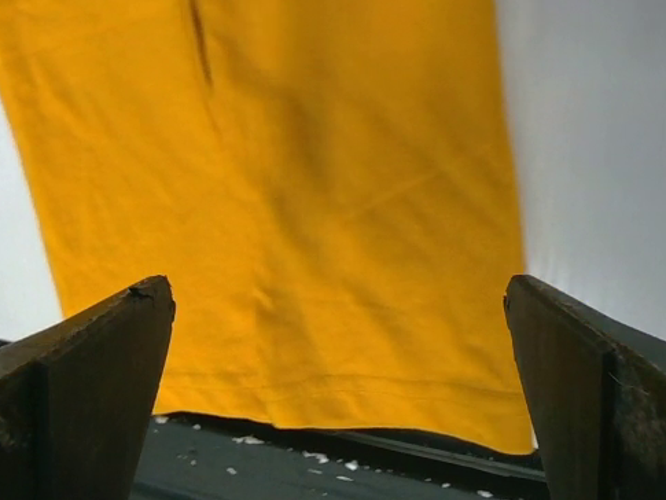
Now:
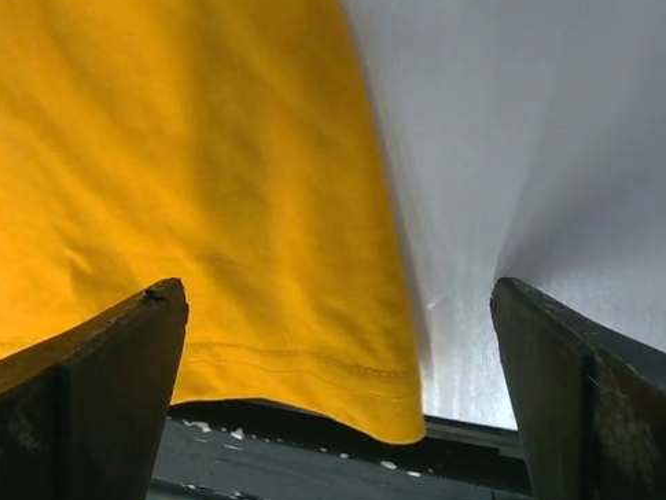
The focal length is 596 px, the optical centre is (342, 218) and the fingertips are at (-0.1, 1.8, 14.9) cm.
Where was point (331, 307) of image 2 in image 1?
[470, 344]
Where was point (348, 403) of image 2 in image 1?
[476, 421]
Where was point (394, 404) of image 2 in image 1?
[518, 420]
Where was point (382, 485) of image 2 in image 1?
out of view
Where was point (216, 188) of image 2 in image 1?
[390, 250]
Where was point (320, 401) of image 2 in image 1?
[448, 424]
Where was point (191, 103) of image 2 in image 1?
[387, 187]
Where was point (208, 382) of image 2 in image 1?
[347, 409]
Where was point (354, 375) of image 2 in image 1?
[484, 398]
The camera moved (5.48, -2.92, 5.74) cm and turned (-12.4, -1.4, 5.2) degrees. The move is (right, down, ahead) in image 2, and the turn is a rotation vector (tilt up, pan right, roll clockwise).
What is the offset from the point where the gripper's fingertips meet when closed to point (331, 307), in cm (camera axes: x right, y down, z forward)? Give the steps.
In image 1: (470, 344)
Lens distortion: small
With the camera's turn undone = (470, 344) rotated by (12.4, 1.4, -5.2) degrees = (488, 201)
Disparity in x = 488 - 331 = 157 px
Pixels from centre = 488 - 342 = 146 px
Depth = (focal length * move right - pixels from centre * move ahead) / disparity = (596 * 5.48 - 146 * 5.74) / 157 = (3266.08 - 838.04) / 157 = 2428.04 / 157 = 15.5 cm
Right of the camera = (x - centre x) * depth / focal length = (331 - 342) * 15.5 / 596 = -0.3 cm
Down from the camera = (y - centre y) * depth / focal length = (307 - 218) * 15.5 / 596 = 2.3 cm
From the fingertips = (right, down, depth) - fingertips = (-0.3, 2.3, 15.5) - (-0.1, 1.8, 14.9) = (-0.2, 0.5, 0.6) cm
Between the fingers? yes
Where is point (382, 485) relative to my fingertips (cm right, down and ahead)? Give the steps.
In image 1: out of view, so can't triangulate
Depth by eye ≈ 19.9 cm
Right of the camera = (x - centre x) * depth / focal length = (382 - 342) * 19.9 / 596 = 1.3 cm
Down from the camera = (y - centre y) * depth / focal length = (485 - 218) * 19.9 / 596 = 8.9 cm
From the fingertips = (right, down, depth) - fingertips = (1.3, 8.9, 19.9) - (-0.1, 1.8, 14.9) = (1.4, 7.1, 5.0) cm
Between the fingers? no
